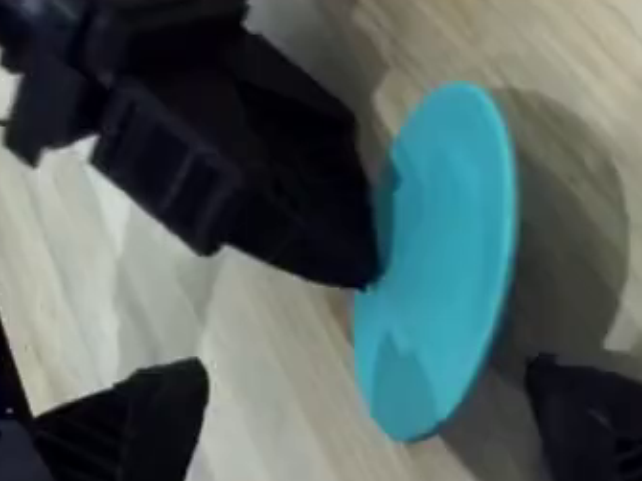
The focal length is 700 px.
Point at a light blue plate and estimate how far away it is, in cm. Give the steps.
Location: (428, 313)
Edges: (405, 439), (472, 85)
Apparent span = √((472 − 405)² + (439 − 85)²) = 360 px
Physical span ≈ 10.7 cm
Depth = focal length × physical span / apparent span = 700 × 10.7 / 360 = 20.8 cm
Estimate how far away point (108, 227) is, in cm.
45.2
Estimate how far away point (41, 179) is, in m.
0.528
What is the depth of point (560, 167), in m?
0.219
